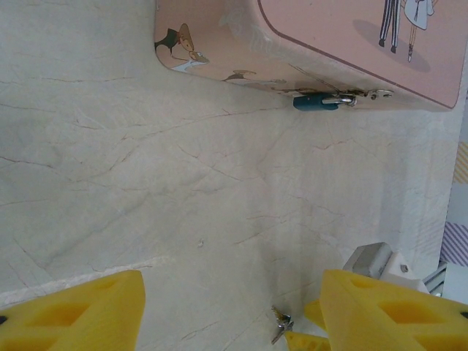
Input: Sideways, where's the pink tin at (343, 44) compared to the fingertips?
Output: Right by 5.2 cm
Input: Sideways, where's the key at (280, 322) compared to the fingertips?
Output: Right by 4.8 cm
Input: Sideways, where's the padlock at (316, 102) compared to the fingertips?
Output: Right by 6.2 cm
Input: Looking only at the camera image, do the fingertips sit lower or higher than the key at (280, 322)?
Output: Higher
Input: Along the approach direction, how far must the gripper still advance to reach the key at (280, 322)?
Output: 11.5 cm
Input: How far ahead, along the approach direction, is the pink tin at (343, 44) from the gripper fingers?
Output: 7.8 cm
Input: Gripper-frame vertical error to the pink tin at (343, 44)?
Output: Up by 6.9 cm
